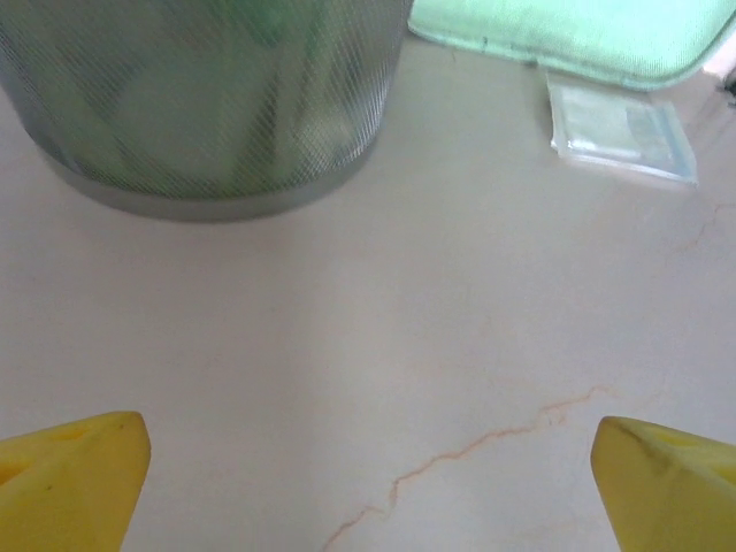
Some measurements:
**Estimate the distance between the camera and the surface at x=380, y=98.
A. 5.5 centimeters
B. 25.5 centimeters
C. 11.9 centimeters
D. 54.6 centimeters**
B.

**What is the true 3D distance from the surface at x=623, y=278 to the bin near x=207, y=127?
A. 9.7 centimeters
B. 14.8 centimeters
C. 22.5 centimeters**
C.

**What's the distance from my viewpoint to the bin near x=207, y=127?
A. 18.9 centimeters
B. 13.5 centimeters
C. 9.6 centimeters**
A.

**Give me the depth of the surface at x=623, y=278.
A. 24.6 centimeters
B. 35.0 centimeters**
A.

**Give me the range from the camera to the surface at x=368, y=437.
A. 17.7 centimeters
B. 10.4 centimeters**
A.

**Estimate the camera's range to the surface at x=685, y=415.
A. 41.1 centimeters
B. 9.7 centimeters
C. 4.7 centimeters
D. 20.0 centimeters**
D.

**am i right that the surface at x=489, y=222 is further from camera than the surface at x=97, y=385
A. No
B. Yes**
B.

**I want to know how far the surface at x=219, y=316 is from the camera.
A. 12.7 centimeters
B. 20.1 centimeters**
B.

